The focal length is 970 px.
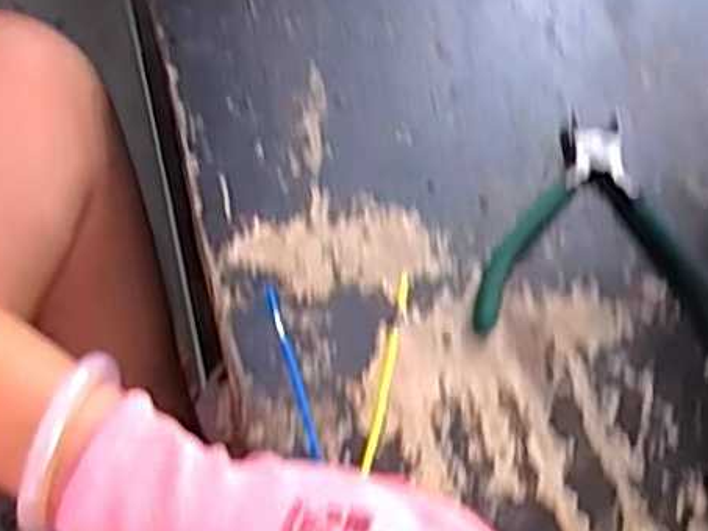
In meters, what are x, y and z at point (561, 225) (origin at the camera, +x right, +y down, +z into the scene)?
(0.106, -0.020, 0.501)

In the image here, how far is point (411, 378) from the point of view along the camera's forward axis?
0.443 meters

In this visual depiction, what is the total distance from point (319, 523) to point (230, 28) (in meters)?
0.302

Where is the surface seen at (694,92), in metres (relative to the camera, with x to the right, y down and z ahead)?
(0.190, -0.096, 0.552)

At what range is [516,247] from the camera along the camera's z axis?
1.609 ft

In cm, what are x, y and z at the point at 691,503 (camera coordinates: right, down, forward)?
(15.2, 10.7, 43.9)

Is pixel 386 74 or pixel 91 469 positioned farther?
pixel 386 74

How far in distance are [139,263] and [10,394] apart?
196mm

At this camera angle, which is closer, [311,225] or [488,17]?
[311,225]

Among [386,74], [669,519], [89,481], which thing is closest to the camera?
[89,481]

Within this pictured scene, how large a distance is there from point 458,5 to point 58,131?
231 mm

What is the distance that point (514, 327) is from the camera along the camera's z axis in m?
0.469

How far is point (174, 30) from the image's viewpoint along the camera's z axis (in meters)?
0.530

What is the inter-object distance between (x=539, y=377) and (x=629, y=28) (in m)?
0.235

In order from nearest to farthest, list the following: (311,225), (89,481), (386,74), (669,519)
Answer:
(89,481), (669,519), (311,225), (386,74)

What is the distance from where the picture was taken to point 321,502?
0.334 metres

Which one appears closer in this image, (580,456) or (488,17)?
(580,456)

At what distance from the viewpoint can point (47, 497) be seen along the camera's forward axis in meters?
0.327

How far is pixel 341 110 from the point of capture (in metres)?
0.516

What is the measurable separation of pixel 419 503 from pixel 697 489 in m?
0.160

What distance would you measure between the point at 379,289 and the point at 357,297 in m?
0.013

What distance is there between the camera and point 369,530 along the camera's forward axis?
33.0cm

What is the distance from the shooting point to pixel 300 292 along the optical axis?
45.7 centimetres
